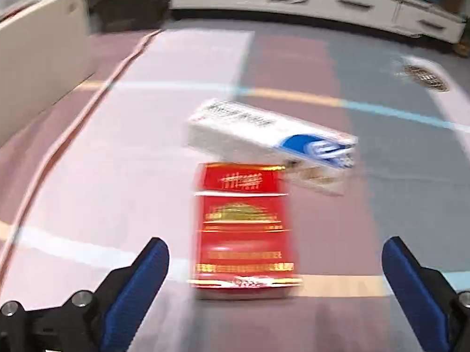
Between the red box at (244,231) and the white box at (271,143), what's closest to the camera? the red box
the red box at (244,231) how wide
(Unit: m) 0.055 metres
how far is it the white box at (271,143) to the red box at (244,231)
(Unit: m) 0.079 metres
